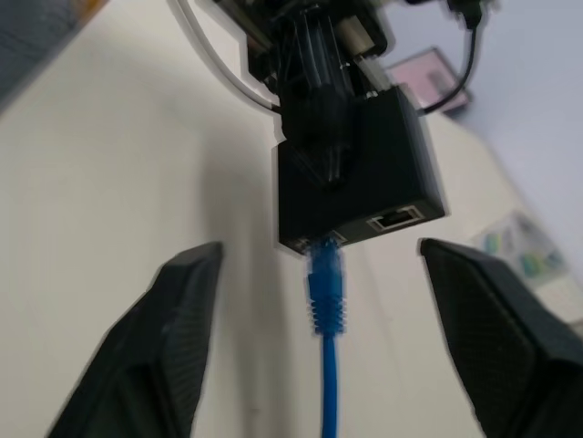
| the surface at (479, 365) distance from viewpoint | 7.2 cm. |
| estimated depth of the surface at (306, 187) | 13.6 cm. |
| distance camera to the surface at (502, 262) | 7.9 cm. |
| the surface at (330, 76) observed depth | 13.0 cm. |
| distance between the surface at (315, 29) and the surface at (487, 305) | 11.5 cm. |
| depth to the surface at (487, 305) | 6.9 cm. |
